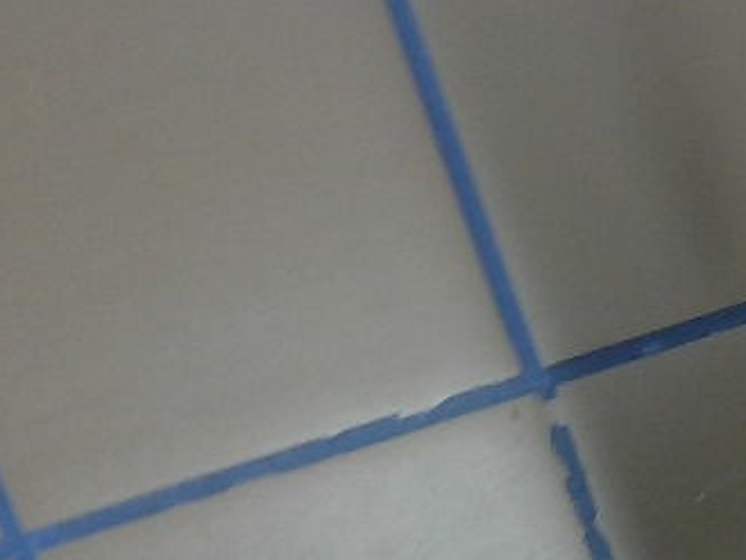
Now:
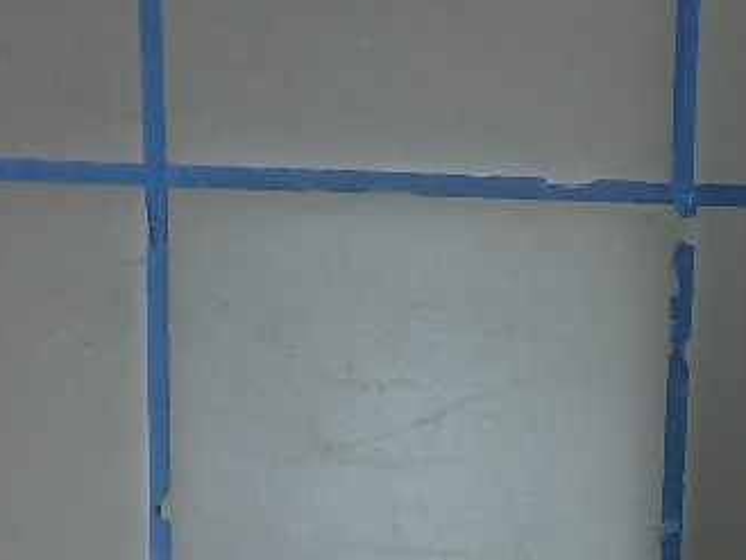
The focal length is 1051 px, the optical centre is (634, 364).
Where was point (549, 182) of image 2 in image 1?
[403, 416]
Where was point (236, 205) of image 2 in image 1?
[109, 546]
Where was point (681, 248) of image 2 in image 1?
[555, 431]
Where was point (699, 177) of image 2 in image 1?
[546, 359]
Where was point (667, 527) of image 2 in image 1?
out of view
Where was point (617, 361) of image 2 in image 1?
[535, 559]
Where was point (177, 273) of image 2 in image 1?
out of view
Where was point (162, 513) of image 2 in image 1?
out of view
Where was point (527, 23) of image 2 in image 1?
[326, 272]
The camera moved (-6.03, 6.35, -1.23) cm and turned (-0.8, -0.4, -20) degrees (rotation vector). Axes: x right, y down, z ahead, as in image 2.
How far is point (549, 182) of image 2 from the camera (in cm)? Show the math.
Same point in image 1: (403, 416)
Lens distortion: small
Corrected for the turn = (403, 416) rotated by (0.8, 0.4, 20) degrees = (409, 321)
Shift in x = 409 − 549 = -140 px
Pixels from centre = 409 − 634 = -225 px
Depth = (focal length × move right − pixels from centre × move ahead) ÷ shift = (1051 × (-6.03) − (-225) × (-1.23)) ÷ (-140) = (-6337.53 − 276.75) ÷ (-140) = -6614.28 ÷ (-140) = 47.2 cm
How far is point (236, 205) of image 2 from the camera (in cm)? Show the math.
Same point in image 1: (109, 546)
Lens distortion: small
Corrected for the turn = (109, 546) rotated by (0.8, 0.4, 20) degrees = (91, 342)
Shift in x = 91 − 236 = -145 px
Pixels from centre = 91 − 634 = -543 px
Depth = (focal length × move right − pixels from centre × move ahead) ÷ shift = (1051 × (-6.03) − (-543) × (-1.23)) ÷ (-145) = (-6337.53 − 667.89) ÷ (-145) = -7005.42 ÷ (-145) = 48.3 cm
